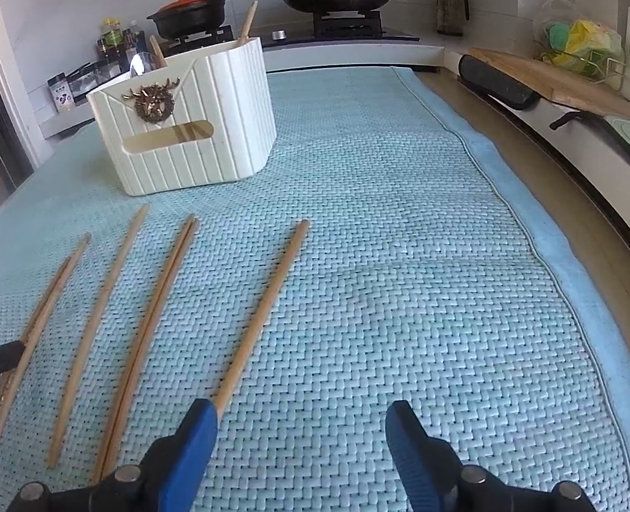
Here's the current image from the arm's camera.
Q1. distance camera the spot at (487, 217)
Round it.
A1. 25 centimeters

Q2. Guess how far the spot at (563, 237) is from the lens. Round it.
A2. 23 centimeters

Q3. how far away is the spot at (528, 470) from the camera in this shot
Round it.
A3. 11 centimeters

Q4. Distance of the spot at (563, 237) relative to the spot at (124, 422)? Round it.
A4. 33 centimeters

